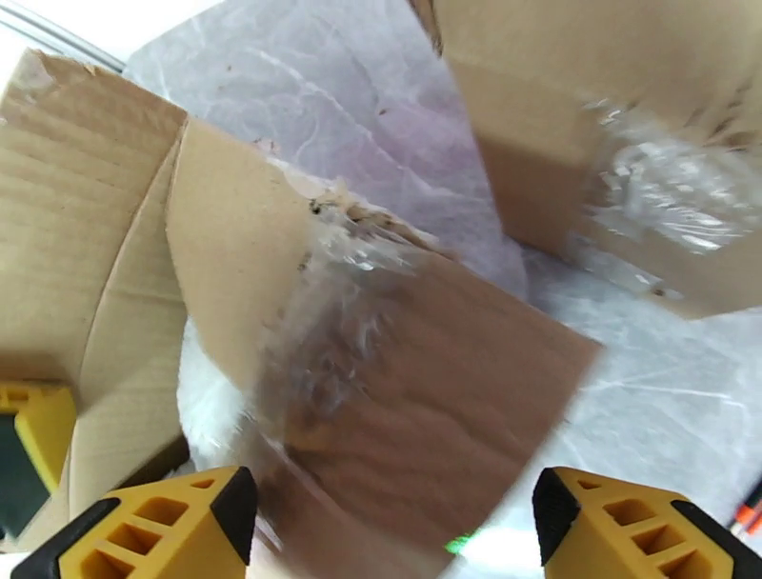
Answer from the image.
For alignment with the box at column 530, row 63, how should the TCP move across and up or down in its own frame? 25 mm right, 94 mm up.
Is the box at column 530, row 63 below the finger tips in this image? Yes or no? No.
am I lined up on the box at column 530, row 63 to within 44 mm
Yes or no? No.
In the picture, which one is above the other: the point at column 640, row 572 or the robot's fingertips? The robot's fingertips.
